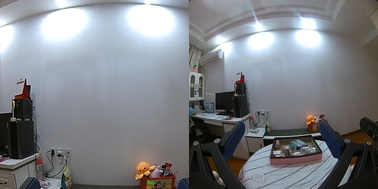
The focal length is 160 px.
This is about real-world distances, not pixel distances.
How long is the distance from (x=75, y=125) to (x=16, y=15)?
5.829 ft

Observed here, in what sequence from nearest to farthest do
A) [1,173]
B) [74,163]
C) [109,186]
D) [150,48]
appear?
1. [1,173]
2. [109,186]
3. [74,163]
4. [150,48]

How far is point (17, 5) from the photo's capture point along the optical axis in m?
1.761

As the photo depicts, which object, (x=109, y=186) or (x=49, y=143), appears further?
(x=49, y=143)

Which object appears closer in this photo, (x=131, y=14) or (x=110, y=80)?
(x=110, y=80)

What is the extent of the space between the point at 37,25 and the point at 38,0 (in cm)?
36.1

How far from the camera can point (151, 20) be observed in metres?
1.774

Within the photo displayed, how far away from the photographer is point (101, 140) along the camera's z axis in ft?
5.202

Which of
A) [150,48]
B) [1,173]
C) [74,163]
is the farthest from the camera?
[150,48]

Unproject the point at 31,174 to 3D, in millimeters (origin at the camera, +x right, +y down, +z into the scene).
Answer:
(-640, 744, 1379)

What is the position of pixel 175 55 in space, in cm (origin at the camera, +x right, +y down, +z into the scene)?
(88.4, -47.5, 165.0)

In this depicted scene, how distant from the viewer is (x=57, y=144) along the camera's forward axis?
1.641 meters

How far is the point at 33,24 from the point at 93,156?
6.082ft

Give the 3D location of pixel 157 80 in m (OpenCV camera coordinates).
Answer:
(0.646, -0.171, 1.624)

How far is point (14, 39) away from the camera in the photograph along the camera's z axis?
2.003m

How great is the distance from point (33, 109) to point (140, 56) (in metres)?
1.302

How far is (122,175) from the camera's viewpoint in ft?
4.893

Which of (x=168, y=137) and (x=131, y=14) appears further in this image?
(x=131, y=14)

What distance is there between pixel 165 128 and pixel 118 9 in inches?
60.18

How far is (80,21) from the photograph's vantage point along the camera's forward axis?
1.890 meters

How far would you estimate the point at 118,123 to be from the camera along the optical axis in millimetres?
1592

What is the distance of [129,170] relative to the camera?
4.887 ft

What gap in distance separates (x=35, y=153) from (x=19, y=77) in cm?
93.2
